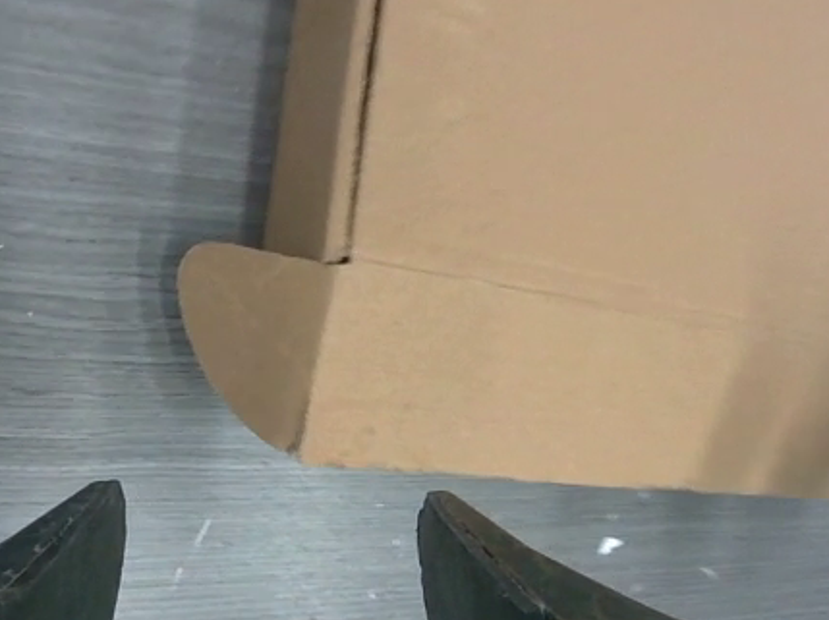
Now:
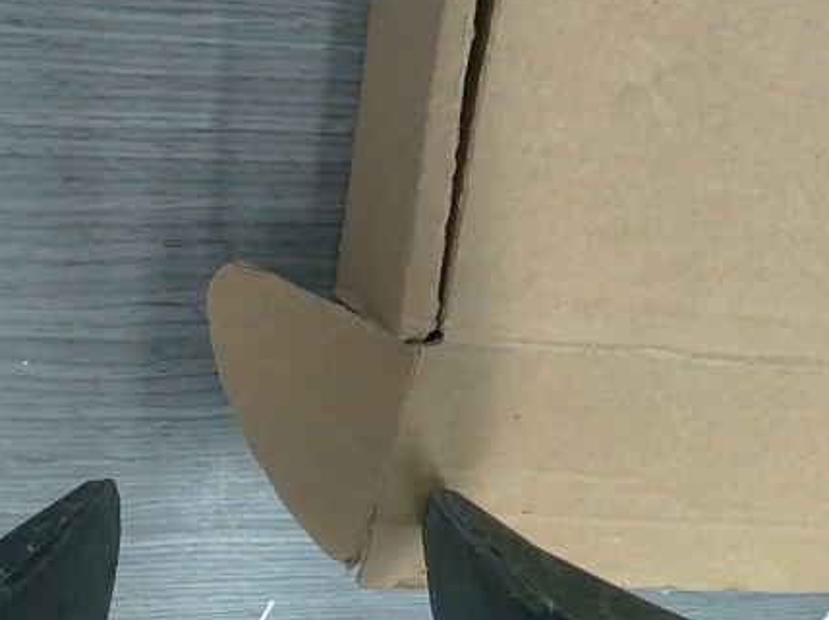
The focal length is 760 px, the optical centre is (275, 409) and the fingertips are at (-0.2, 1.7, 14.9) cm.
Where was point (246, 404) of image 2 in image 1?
[202, 342]
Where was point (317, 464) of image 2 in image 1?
[263, 370]
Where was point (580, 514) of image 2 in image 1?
[444, 410]
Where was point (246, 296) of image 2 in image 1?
[209, 263]
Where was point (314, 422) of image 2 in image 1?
[260, 339]
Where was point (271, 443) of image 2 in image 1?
[225, 369]
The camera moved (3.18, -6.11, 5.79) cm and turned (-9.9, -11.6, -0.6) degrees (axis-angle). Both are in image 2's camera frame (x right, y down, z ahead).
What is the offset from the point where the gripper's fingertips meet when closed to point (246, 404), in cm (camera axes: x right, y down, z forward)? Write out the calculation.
In image 1: (202, 342)
Lens distortion: small
Without the rotation = (202, 342) rotated by (9.9, 11.6, 0.6) degrees = (358, 206)
Parallax in y = 206 − 404 = -198 px
Pixels from centre = 206 − 409 = -203 px
Depth = (focal length × move down − pixels from centre × move ahead) / parallax = (760 × (-6.11) − (-203) × 5.79) / (-198) = (-4643.6 − (-1175.37)) / (-198) = -3468.23 / (-198) = 17.5 cm
Right of the camera = (x − centre x) × depth / focal length = (246 − 275) × 17.5 / 760 = -0.7 cm
Down from the camera = (y − centre y) × depth / focal length = (404 − 409) × 17.5 / 760 = -0.1 cm
Offset = (right, down, depth) − fingertips = (-0.7, -0.1, 17.5) − (-0.2, 1.7, 14.9) = (-0.5, -1.8, 2.6) cm
If I closed now, would that point be between the fingertips? no
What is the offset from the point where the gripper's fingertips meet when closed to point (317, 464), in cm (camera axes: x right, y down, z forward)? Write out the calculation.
In image 1: (263, 370)
Lens distortion: small
Without the rotation = (263, 370) rotated by (9.9, 11.6, 0.6) degrees = (422, 234)
Parallax in y = 234 − 464 = -230 px
Pixels from centre = 234 − 409 = -175 px
Depth = (focal length × move down − pixels from centre × move ahead) / parallax = (760 × (-6.11) − (-175) × 5.79) / (-230) = (-4643.6 − (-1013.25)) / (-230) = -3630.35 / (-230) = 15.8 cm
Right of the camera = (x − centre x) × depth / focal length = (317 − 275) × 15.8 / 760 = 0.9 cm
Down from the camera = (y − centre y) × depth / focal length = (464 − 409) × 15.8 / 760 = 1.1 cm
Offset = (right, down, depth) − fingertips = (0.9, 1.1, 15.8) − (-0.2, 1.7, 14.9) = (1.1, -0.6, 0.9) cm
If I closed now, would that point be between the fingertips? maybe
